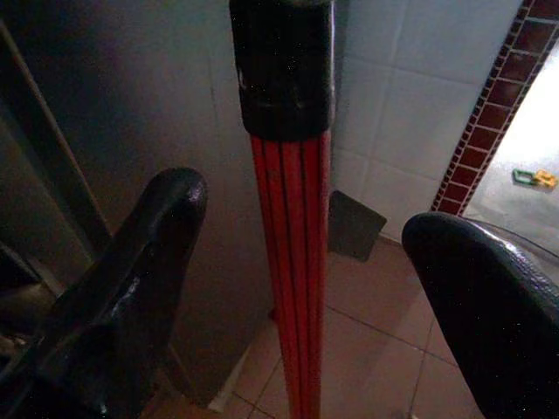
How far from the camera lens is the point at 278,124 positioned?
0.081 metres

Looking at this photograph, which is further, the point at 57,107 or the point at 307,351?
the point at 57,107

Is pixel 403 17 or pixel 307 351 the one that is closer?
pixel 307 351

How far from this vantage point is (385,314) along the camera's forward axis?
882 mm

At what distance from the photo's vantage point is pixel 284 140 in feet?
0.276

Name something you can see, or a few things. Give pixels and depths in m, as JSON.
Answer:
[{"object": "handle", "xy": [293, 261], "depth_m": 0.115}]

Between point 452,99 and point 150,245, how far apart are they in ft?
2.627

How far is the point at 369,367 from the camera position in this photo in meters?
0.797

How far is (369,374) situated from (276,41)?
84.4 cm

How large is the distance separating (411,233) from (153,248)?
0.068 meters

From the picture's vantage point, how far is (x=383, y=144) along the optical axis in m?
0.875

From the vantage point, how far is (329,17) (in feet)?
0.237

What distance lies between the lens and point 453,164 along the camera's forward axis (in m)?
0.809

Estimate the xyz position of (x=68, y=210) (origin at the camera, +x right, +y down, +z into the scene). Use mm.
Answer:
(-180, 4, 302)

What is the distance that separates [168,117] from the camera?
1.040ft

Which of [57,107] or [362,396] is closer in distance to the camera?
[57,107]

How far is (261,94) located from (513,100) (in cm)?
75.9

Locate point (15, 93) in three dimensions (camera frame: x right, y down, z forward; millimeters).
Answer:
(-163, -69, 220)
